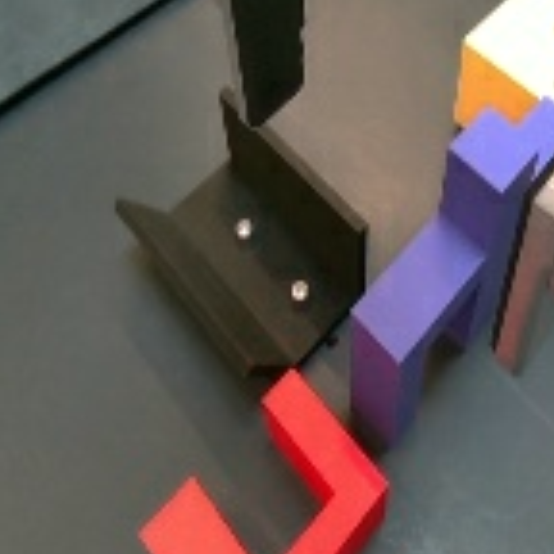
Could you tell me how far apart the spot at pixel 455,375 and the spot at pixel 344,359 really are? approx. 6.3 centimetres
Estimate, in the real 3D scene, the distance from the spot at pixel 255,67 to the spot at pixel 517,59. approx. 24.7 centimetres
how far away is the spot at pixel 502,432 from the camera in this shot approx. 30.5 centimetres
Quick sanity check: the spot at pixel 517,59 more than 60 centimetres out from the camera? no
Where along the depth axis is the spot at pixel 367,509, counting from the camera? approx. 26.6 centimetres
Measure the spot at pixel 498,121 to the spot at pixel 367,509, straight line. approx. 14.7 centimetres
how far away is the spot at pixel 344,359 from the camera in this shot approx. 33.7 centimetres
